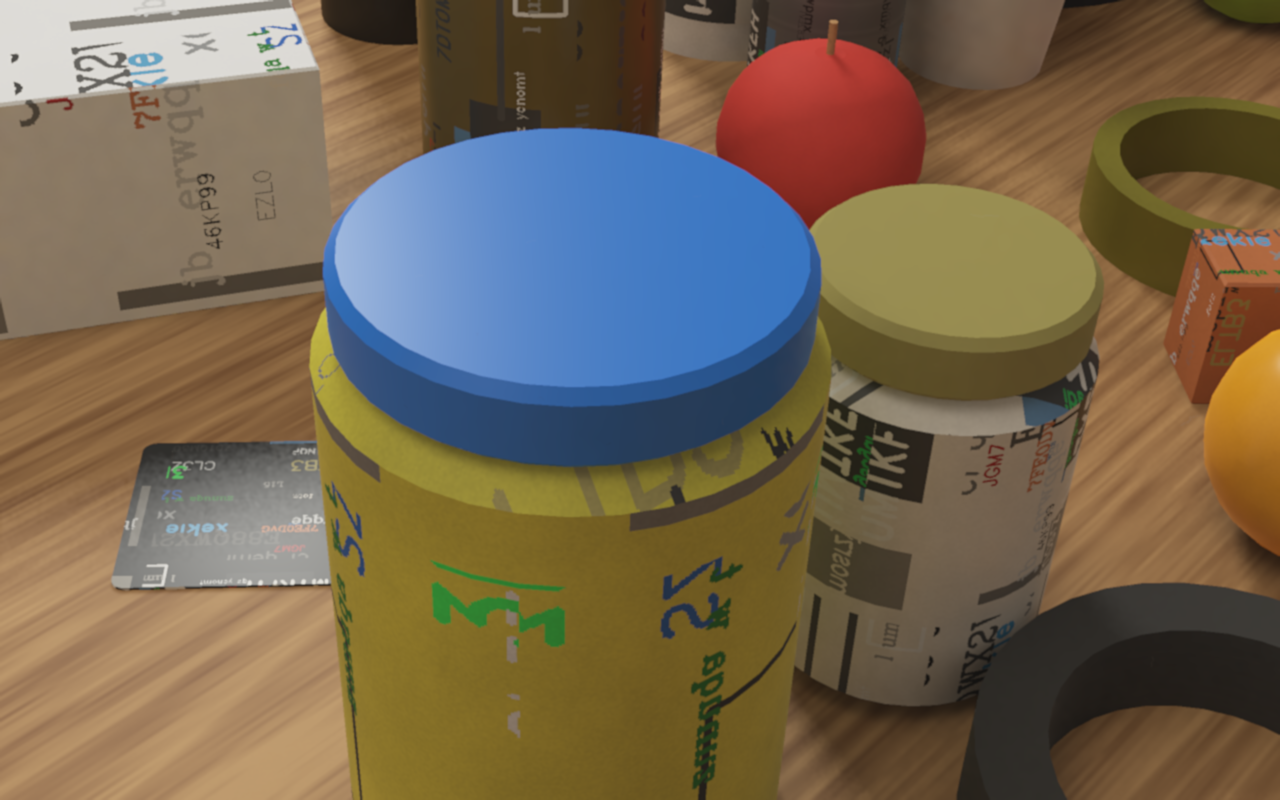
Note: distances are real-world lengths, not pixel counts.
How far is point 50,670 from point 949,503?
0.202 meters

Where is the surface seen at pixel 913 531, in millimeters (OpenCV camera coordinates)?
(55, 27, 351)

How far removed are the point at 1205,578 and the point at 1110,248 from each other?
0.143 meters

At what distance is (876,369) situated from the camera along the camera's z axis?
0.335m

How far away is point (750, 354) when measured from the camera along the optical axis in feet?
0.848

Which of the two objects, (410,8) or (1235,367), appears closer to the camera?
(1235,367)

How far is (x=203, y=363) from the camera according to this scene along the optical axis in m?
0.481

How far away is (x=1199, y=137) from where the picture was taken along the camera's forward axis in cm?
57.8

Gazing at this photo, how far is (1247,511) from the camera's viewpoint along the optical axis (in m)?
0.415

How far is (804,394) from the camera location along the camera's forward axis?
0.913 feet

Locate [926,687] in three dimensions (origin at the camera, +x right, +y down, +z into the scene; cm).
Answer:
(6.2, 6.3, 37.8)

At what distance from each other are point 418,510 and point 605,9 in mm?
255

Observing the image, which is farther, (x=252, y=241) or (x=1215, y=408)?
(x=252, y=241)

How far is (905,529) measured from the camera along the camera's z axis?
13.82 inches

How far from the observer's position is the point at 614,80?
1.644ft

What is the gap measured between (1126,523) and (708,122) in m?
0.227

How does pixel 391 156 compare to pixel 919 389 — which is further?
pixel 391 156

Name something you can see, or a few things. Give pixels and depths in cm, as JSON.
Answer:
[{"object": "jar", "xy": [942, 434], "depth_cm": 33.5}]
